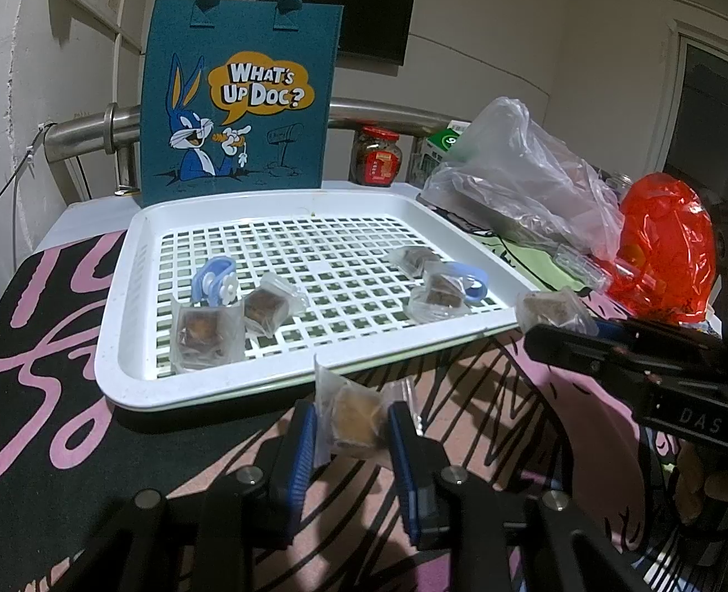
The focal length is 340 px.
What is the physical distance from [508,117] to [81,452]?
1.809ft

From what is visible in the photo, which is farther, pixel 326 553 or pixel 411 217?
pixel 411 217

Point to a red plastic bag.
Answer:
[667,242]

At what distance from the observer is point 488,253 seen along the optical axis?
1.032 ft

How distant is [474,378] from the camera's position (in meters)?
0.22

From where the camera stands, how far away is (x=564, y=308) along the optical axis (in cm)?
15.9

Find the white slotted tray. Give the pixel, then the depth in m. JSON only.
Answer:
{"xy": [223, 391], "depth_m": 0.135}

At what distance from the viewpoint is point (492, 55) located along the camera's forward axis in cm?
164.4

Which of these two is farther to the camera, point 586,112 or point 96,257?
point 586,112

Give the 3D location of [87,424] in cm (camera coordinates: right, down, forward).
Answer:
(-15.1, 6.7, 13.0)

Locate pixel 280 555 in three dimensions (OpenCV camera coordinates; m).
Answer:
(-0.034, 0.106, 0.108)

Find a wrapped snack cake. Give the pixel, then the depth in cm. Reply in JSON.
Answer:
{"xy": [354, 419], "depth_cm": 11.4}

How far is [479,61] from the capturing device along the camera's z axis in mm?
1641

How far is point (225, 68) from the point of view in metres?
0.34

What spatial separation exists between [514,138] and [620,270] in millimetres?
234

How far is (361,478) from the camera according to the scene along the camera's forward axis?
0.15m

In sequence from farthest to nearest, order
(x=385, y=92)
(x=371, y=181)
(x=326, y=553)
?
(x=385, y=92) → (x=371, y=181) → (x=326, y=553)

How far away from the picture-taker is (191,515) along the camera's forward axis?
0.200 feet

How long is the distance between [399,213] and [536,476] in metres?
0.33

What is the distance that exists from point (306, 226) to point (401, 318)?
16.4 cm
